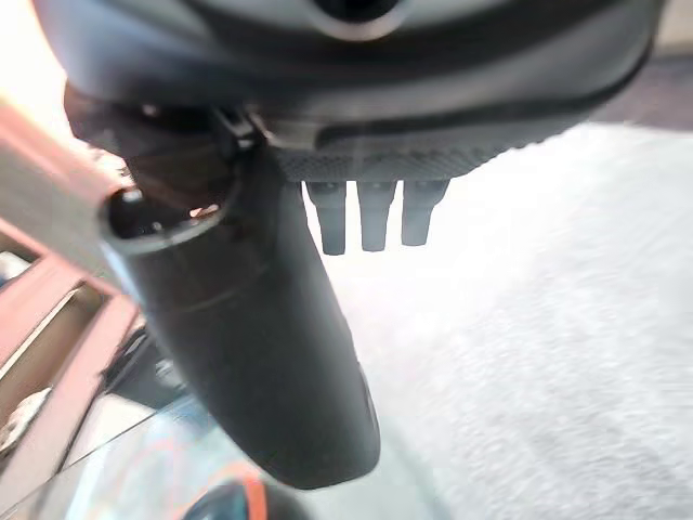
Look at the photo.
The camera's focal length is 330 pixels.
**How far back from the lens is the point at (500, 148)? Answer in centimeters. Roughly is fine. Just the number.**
6

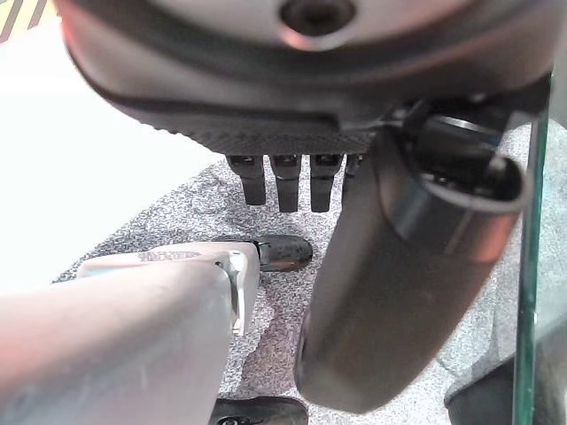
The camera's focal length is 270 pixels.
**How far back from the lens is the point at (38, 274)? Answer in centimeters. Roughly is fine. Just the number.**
42

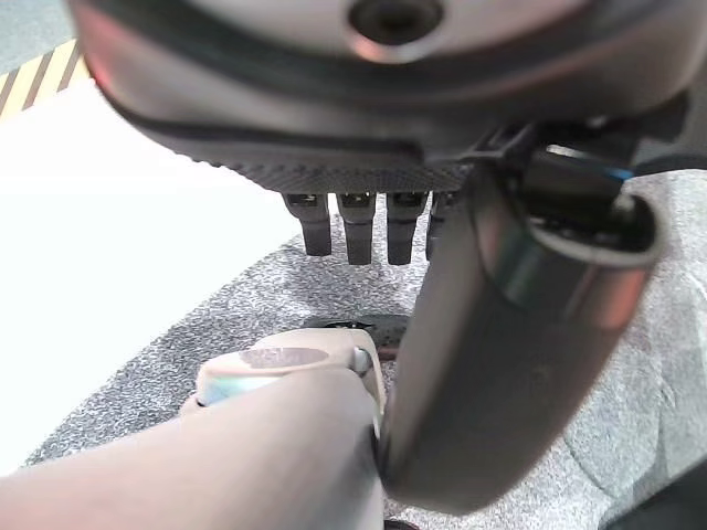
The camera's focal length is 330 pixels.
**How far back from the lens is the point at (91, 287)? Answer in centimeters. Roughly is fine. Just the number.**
46

